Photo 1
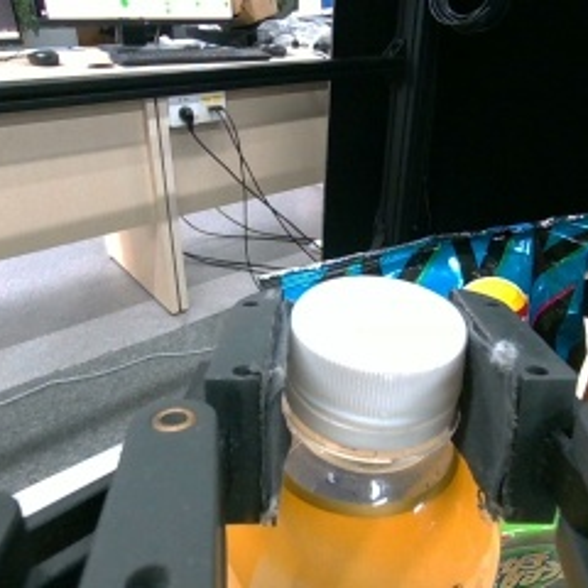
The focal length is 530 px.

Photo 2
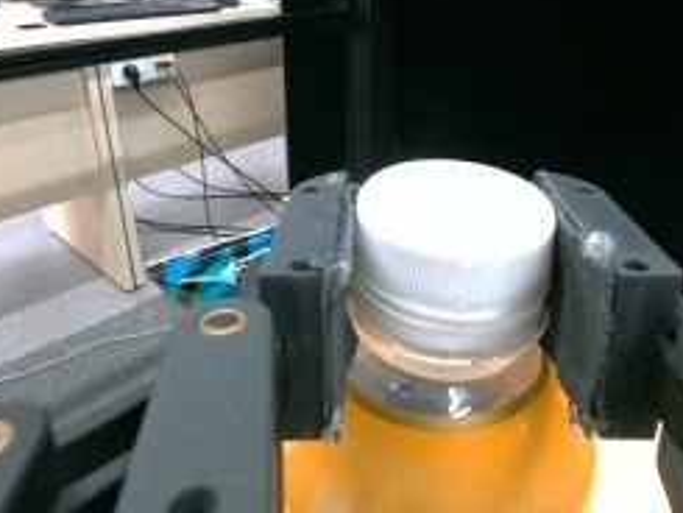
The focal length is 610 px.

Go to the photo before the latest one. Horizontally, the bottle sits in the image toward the right.
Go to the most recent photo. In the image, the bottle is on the right.
